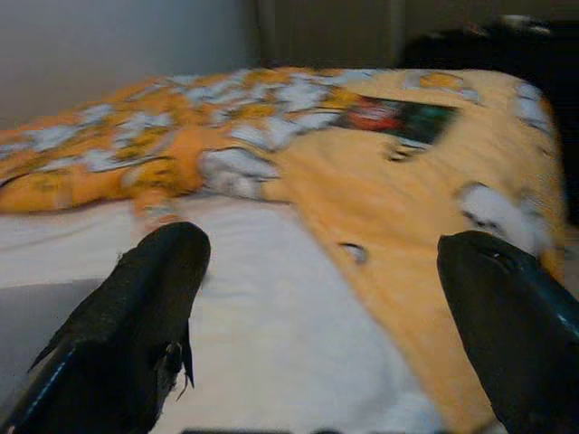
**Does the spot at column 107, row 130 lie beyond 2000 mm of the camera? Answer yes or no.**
no

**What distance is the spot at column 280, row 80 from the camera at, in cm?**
100.8 cm

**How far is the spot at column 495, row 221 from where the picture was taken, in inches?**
17.1 in

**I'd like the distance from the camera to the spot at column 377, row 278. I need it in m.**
0.376 m

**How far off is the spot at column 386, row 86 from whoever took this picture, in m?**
0.820 m

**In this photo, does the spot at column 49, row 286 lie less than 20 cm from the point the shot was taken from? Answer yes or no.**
no

